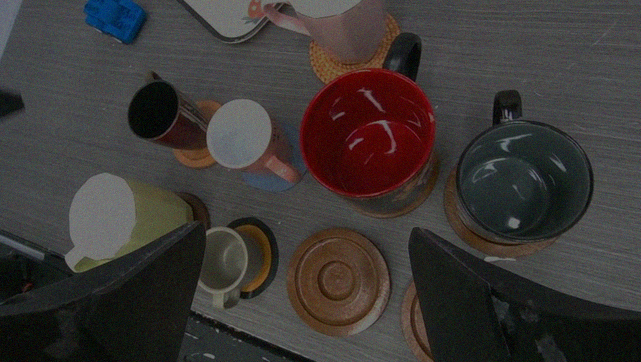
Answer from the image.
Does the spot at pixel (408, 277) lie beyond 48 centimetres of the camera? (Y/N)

N.

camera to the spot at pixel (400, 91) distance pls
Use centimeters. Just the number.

30.5

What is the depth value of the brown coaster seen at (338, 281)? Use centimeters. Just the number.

38.5

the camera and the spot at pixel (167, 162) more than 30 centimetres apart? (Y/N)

Y.

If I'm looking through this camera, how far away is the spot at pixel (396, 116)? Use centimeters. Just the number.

36.3

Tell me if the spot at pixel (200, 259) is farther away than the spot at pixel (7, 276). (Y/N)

N.

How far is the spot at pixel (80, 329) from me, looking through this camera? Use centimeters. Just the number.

7.0

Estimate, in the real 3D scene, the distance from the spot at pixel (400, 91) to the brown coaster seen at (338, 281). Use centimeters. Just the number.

19.8

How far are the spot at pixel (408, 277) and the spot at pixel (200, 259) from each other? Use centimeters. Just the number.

27.2

